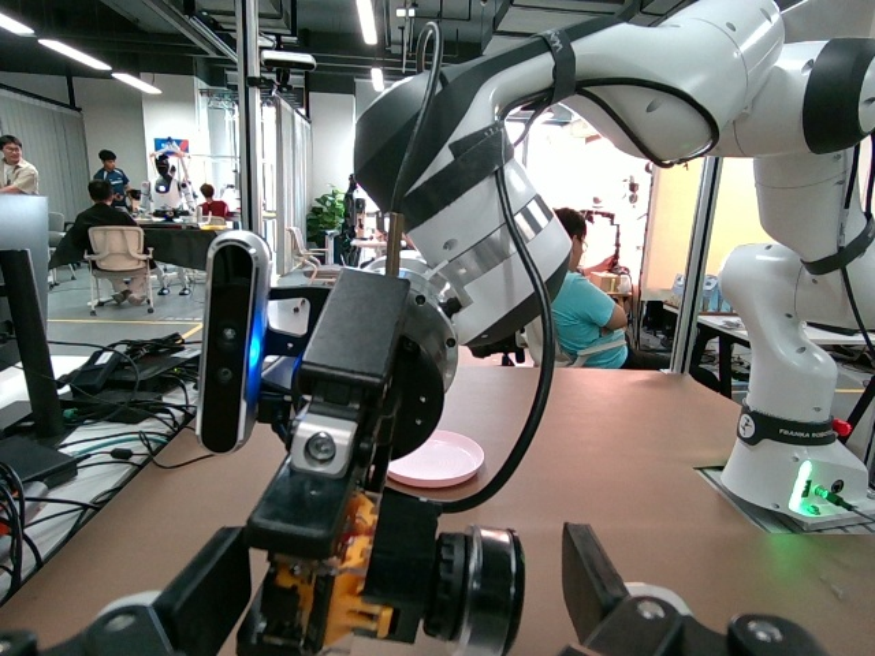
Q1. Work out how far the orange switch at (328, 602) is from the camera's viewpoint. I need it in cm.
A1. 16.4

Q2. sideways move needed to align with the orange switch at (328, 602)? I need it in cm. Use signs: + is right.
A2. -2.5

